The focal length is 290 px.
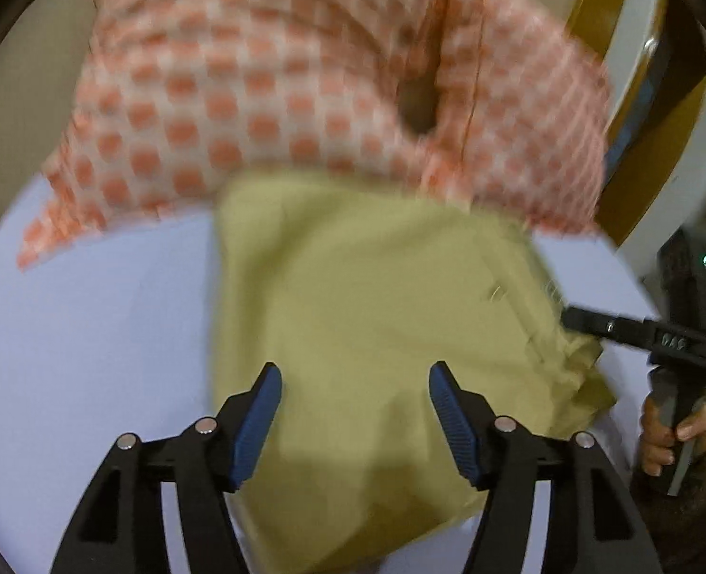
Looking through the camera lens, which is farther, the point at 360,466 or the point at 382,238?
the point at 382,238

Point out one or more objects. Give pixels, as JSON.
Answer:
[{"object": "pale blue bed sheet", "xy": [97, 328]}]

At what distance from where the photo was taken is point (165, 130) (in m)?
0.18

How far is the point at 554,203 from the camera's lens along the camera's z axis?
364 millimetres

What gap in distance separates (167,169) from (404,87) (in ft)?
1.12

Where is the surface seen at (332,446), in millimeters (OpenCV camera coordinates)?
(-11, 80, 132)

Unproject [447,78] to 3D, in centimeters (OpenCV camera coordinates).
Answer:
(13.5, -30.6, 33.0)

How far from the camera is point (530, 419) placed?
6.36 inches

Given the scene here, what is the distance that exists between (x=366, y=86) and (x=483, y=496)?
0.38 meters

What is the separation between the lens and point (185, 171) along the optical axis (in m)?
0.21

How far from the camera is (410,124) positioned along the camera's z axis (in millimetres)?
403

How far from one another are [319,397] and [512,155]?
14.78 inches

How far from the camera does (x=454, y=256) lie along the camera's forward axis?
9.02 inches

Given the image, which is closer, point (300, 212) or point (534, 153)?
point (300, 212)

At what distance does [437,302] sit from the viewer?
0.645ft

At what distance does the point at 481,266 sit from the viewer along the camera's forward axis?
23.2 cm

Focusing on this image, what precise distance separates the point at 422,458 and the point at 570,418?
13.2 cm

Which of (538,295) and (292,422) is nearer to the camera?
(292,422)
